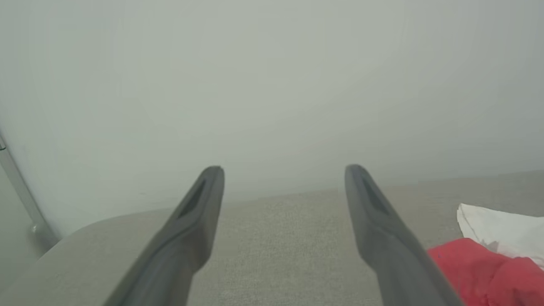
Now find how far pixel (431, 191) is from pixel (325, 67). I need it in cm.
30 centimetres
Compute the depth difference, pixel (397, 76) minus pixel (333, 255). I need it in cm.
25 centimetres
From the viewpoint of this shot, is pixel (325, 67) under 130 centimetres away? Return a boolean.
true
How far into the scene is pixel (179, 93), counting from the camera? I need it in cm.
63 centimetres
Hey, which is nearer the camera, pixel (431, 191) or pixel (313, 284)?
pixel (313, 284)
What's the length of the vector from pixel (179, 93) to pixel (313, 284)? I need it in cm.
48 centimetres
